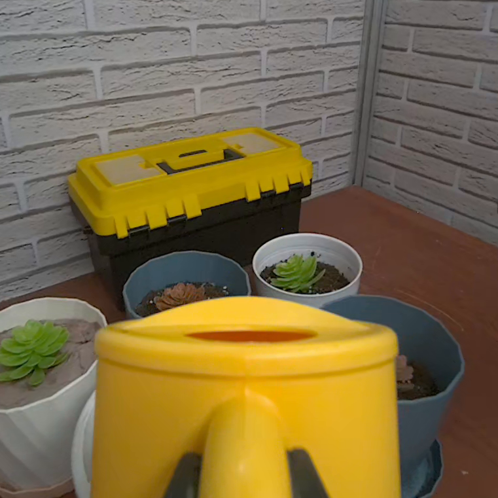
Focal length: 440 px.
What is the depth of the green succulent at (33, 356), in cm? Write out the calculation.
Physical span ≈ 4.5 cm
Opposite edges: (11, 335), (47, 370)
Apparent span = sqrt((47 - 11)^2 + (370 - 335)^2) = 50 px
Depth = focal length * physical span / apparent span = 440 * 4.5 / 50 = 39.6 cm
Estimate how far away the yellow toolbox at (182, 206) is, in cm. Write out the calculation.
Physical span ≈ 34.7 cm
Opposite edges: (87, 231), (310, 174)
Apparent span = sqrt((310 - 87)^2 + (231 - 174)^2) = 230 px
Depth = focal length * physical span / apparent span = 440 * 34.7 / 230 = 66.4 cm
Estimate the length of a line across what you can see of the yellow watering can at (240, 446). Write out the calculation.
Physical span ≈ 6.5 cm
Opposite edges: (93, 446), (398, 446)
Apparent span = 398 - 93 = 305 px
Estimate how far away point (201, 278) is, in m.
0.543
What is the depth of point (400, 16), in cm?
92.2
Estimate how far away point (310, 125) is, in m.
0.963
